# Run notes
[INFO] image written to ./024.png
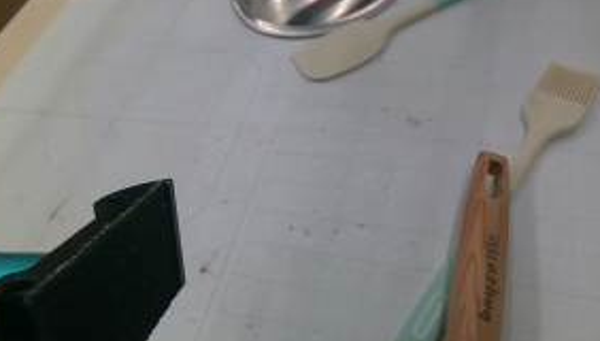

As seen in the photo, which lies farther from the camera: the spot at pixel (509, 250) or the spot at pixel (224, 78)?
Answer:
spot at pixel (224, 78)
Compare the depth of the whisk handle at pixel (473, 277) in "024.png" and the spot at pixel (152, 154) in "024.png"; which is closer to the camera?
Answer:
whisk handle at pixel (473, 277) in "024.png"
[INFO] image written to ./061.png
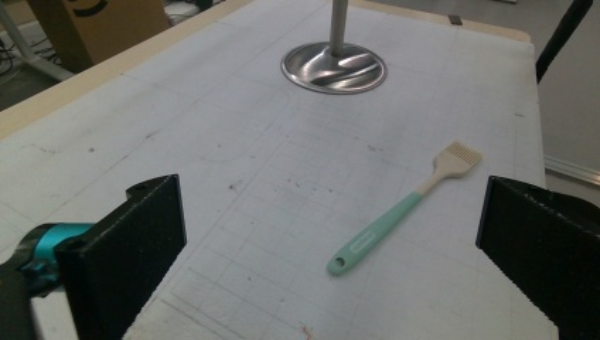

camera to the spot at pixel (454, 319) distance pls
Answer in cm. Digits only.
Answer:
20.3
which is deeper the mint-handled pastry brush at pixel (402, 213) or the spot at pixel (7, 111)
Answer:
spot at pixel (7, 111)
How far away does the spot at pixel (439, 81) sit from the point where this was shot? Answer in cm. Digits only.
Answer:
41.4
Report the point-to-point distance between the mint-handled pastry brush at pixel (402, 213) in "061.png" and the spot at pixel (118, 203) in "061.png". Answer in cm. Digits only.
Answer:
24.2
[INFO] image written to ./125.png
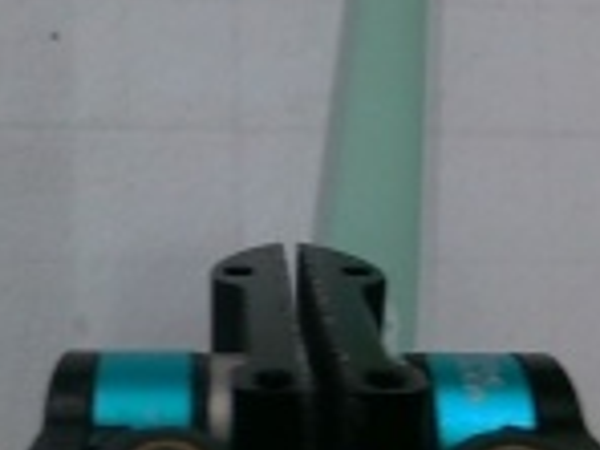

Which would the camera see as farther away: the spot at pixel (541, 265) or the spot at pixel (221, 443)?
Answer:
spot at pixel (541, 265)
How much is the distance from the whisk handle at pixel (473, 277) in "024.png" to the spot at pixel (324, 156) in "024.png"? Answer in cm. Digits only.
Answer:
11.9
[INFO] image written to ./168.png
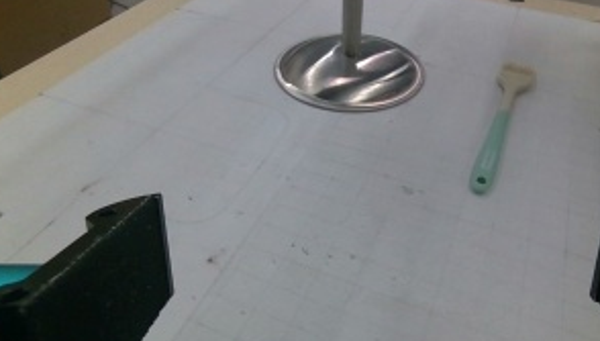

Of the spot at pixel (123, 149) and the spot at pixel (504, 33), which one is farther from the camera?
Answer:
spot at pixel (504, 33)
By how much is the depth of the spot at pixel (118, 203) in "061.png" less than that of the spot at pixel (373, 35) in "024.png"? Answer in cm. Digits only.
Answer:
5.7
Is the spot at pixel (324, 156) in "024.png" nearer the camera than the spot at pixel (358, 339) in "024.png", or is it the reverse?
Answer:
spot at pixel (358, 339) in "024.png"
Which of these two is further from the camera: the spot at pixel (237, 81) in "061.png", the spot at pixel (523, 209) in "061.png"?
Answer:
spot at pixel (237, 81) in "061.png"
